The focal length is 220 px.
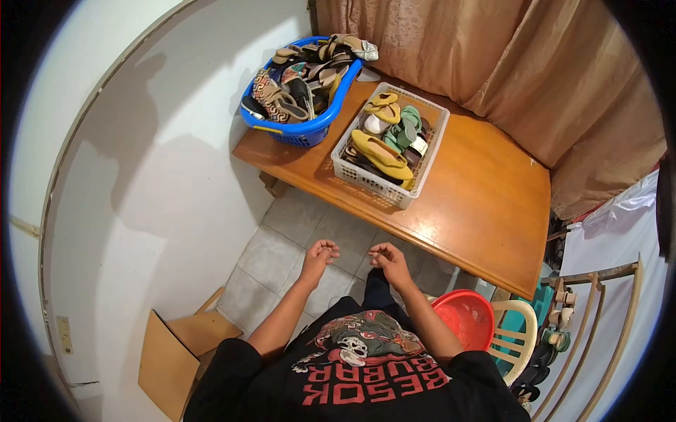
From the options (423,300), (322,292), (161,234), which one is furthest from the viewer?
(322,292)

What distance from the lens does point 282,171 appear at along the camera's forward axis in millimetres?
865

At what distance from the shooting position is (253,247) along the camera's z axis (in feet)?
4.952

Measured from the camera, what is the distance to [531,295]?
2.119ft

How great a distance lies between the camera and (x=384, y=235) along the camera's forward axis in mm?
1494

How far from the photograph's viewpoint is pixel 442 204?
78.1cm

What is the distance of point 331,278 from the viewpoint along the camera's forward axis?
1429 millimetres

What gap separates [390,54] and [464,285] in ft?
5.212

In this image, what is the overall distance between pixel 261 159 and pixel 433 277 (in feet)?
4.277

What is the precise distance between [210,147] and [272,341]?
0.818 meters

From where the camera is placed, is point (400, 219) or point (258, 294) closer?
point (400, 219)

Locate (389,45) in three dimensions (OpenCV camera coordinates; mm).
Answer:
(200, -716, 736)

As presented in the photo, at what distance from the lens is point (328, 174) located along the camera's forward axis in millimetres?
839

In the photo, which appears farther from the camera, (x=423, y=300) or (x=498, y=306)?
(x=498, y=306)

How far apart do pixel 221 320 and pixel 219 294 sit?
0.207 metres

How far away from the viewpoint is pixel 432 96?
0.961 m

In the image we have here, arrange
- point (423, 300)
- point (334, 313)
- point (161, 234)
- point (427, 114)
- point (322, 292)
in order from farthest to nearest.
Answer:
point (322, 292), point (427, 114), point (161, 234), point (334, 313), point (423, 300)

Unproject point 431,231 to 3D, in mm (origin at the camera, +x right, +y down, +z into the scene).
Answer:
(327, 86, 758)

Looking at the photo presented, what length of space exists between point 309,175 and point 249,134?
0.392 m

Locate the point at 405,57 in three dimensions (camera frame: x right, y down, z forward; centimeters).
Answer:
(27.2, -66.3, 75.4)

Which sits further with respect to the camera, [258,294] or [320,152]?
[258,294]

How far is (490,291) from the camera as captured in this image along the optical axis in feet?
4.274

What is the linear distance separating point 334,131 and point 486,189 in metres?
0.711
